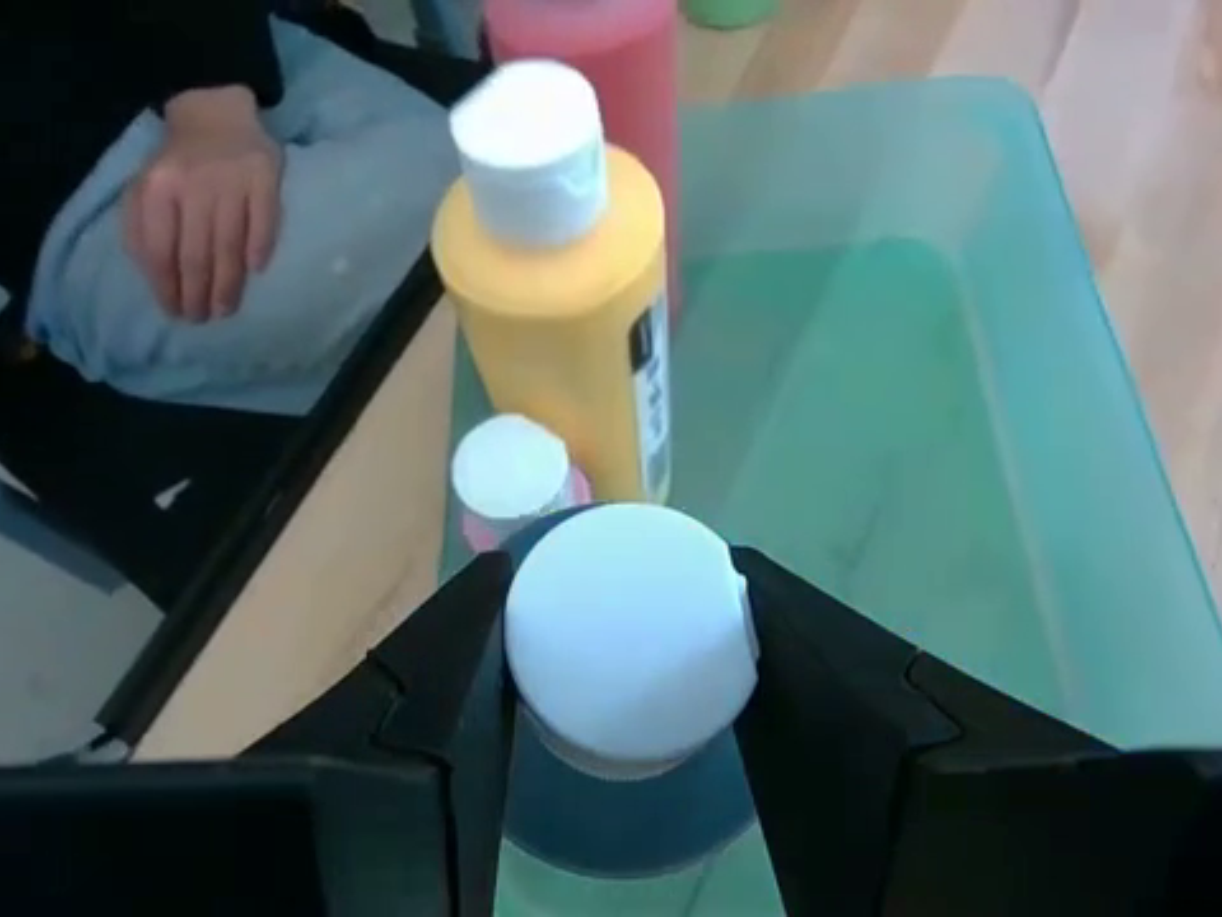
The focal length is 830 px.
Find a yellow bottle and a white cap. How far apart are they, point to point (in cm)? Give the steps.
Yellow bottle: at (546, 240), depth: about 16.0 cm
White cap: at (528, 131), depth: about 14.7 cm
Gap across the image: about 1.6 cm
Depth gap = 16.0 - 14.7 = 1.3 cm
Straight-line distance = sqrt(gap across the image^2 + depth gap^2) = sqrt(1.6^2 + 1.3^2) = 2.1 cm
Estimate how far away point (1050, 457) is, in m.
0.27
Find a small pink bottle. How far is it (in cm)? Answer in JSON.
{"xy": [607, 36], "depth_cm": 19.5}
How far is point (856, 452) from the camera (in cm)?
28.5
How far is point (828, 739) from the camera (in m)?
0.07
